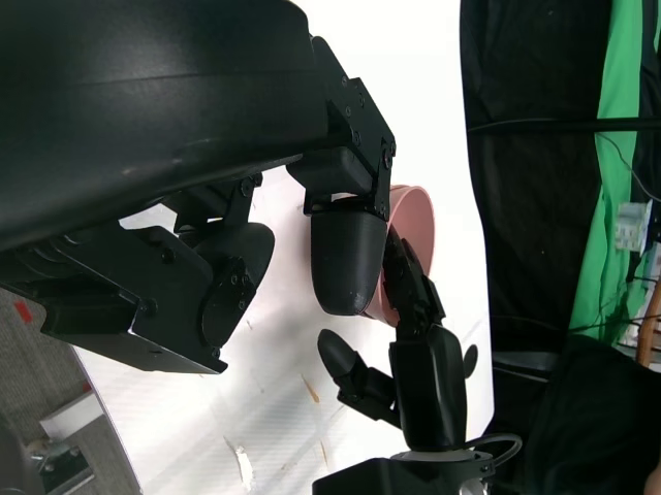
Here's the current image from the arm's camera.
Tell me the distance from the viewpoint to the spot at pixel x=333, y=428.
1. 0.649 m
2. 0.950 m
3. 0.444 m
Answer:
3. 0.444 m
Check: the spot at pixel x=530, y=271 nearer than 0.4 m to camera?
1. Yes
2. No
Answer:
2. No
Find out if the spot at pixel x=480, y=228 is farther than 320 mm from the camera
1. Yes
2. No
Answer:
1. Yes
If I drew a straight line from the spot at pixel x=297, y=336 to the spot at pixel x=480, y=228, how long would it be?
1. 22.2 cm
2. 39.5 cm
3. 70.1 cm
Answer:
2. 39.5 cm
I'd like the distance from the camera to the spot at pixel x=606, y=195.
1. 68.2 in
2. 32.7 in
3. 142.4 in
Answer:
2. 32.7 in
